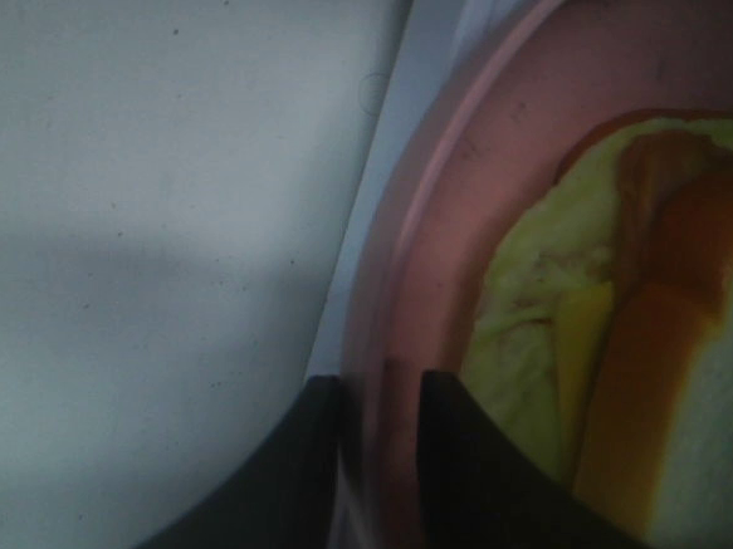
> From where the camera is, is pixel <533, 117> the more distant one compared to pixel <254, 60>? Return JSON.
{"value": false}
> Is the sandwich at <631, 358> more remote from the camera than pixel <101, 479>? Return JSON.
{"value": false}
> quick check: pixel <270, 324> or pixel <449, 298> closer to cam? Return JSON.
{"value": "pixel <449, 298>"}
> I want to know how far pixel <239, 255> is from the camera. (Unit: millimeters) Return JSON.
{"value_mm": 194}
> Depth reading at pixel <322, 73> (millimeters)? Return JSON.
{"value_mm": 193}
